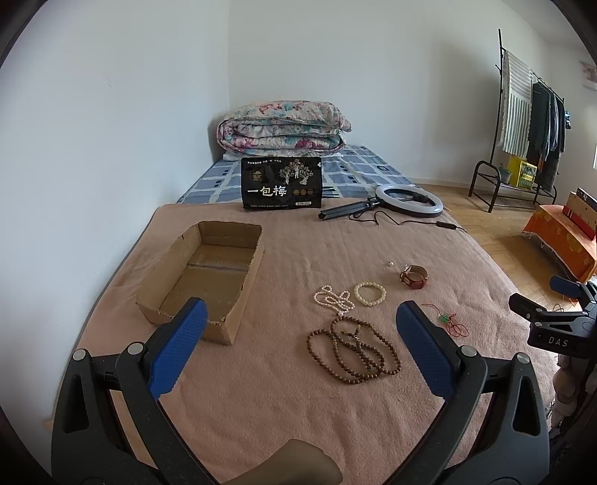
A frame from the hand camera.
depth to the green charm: 13.3 inches
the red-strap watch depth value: 17.0 inches
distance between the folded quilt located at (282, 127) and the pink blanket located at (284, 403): 48.5 inches
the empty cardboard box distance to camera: 17.1 inches
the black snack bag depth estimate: 25.8 inches
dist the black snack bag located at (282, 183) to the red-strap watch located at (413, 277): 17.1 inches
